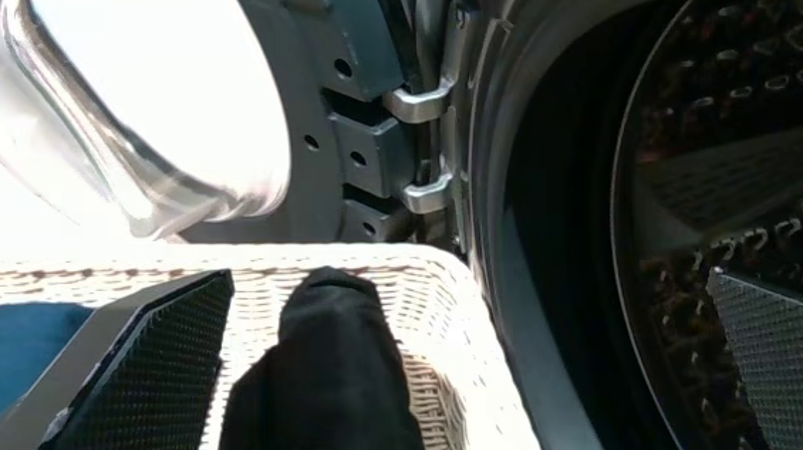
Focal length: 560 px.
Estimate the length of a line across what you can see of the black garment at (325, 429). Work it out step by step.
Physical size ≈ 10.8 cm
Edge pixels: (220, 444), (415, 418)
Size in pixels = √((415 - 220)² + (444 - 418)²) = 197 px
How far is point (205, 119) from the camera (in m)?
0.32
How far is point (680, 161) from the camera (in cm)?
39.7
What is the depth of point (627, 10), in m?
0.15
